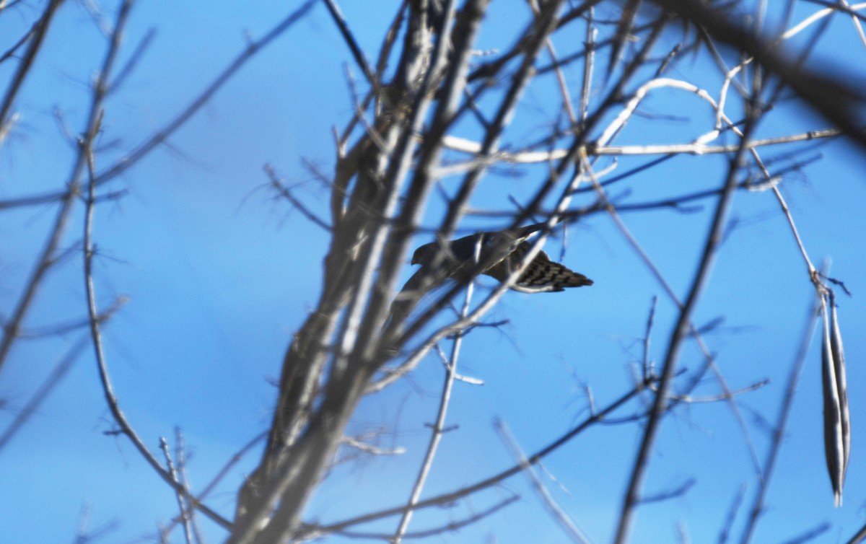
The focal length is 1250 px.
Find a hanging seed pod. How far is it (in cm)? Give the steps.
Location: (833, 410)
Edge pixels: (826, 301), (838, 506)
Apparent span = sqrt((838 - 826)^2 + (506 - 301)^2) = 205 px
Physical span ≈ 24.4 cm
Distance = focal length * physical span / apparent span = 1250 * 24.4 / 205 = 148.8 cm
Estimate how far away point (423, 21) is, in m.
1.46
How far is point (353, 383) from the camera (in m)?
1.23
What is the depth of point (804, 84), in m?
0.79
